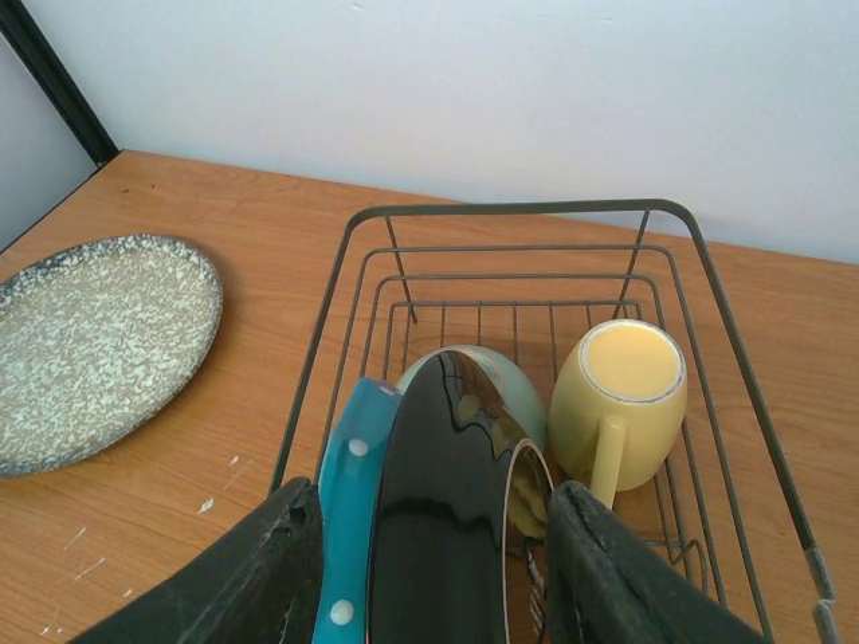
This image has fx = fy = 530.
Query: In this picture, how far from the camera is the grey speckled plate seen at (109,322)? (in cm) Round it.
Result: 51 centimeters
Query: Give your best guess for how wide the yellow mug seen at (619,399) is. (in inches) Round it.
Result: 3 inches
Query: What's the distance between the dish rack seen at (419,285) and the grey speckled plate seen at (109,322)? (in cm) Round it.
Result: 30 centimeters
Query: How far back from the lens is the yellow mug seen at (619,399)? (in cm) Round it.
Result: 28 centimeters
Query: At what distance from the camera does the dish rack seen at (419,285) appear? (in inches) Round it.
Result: 20 inches
